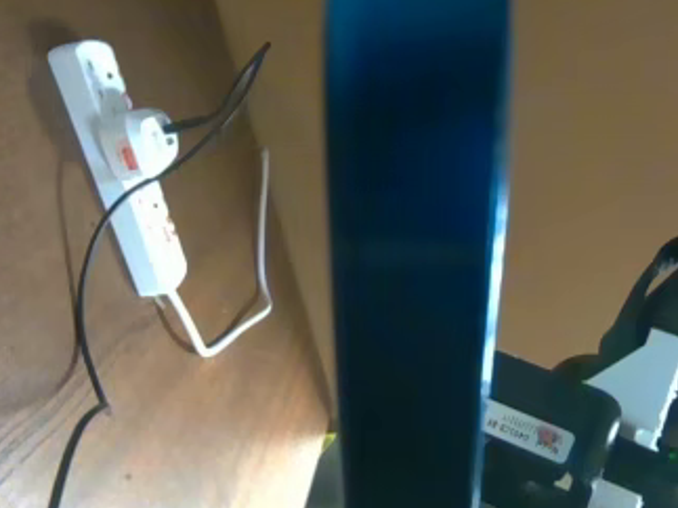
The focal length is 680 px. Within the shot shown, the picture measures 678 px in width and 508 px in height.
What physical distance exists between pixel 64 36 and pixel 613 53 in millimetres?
604

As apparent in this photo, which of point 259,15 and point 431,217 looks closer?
point 431,217

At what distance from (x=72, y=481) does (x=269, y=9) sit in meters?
0.64

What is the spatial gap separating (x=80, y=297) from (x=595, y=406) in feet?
1.46

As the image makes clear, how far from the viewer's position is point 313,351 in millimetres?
1045

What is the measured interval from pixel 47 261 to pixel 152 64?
0.930ft

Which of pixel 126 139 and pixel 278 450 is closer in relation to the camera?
pixel 126 139

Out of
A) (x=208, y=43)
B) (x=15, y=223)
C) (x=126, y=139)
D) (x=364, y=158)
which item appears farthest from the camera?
(x=208, y=43)

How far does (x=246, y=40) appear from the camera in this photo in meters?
0.93

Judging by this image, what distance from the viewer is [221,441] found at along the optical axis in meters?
0.70

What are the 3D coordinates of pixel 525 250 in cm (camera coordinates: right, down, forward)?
(25.7, -0.5, 91.7)

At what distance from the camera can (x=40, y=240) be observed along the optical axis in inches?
19.59

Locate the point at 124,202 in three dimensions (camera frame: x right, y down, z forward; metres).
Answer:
(-0.170, -0.040, 0.575)

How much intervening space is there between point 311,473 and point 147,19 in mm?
599

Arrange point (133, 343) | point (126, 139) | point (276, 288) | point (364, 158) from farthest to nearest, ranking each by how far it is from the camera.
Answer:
point (276, 288) → point (133, 343) → point (126, 139) → point (364, 158)

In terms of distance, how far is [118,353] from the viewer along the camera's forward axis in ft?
1.84

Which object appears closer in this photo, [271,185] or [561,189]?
[561,189]

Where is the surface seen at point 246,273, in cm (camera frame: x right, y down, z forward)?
(-10.9, 2.5, 84.8)

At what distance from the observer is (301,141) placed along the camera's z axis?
96.5cm

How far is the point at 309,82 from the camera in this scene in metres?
0.94

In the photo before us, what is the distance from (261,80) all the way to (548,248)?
446 mm

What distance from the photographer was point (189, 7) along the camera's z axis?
830 mm

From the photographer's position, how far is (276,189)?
38.94 inches
